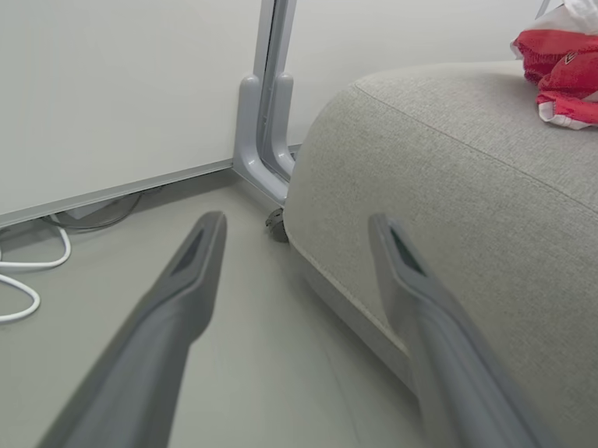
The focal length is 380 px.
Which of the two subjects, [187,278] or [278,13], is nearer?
[187,278]

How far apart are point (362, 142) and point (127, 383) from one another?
35.0cm

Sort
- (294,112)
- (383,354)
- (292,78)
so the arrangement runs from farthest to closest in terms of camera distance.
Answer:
(294,112)
(292,78)
(383,354)

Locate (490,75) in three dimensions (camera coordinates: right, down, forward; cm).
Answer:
(22.0, -17.1, 41.8)

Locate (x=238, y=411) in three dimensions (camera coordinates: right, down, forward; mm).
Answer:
(-69, 216, 455)

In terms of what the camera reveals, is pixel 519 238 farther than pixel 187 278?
Yes

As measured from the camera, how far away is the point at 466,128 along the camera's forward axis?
33.1cm

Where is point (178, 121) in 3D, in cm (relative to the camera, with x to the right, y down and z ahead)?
(-19.3, -16.7, 61.0)

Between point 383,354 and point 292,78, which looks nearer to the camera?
point 383,354

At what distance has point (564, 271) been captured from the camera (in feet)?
0.876

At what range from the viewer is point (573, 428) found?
28.6 cm

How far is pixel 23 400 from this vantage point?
0.424 metres

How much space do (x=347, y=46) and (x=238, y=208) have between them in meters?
0.395

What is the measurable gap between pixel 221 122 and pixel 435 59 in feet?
2.137

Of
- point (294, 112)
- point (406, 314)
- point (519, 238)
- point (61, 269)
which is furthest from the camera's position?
point (294, 112)

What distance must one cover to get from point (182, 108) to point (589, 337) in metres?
0.580

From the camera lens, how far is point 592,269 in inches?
10.09

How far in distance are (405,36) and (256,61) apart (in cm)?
41.5

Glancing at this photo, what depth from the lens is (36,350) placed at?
1.540 ft

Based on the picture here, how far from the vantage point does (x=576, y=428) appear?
0.284m

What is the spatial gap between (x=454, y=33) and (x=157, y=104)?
0.812 meters

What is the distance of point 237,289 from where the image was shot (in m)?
0.593

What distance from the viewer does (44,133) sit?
49.1 centimetres
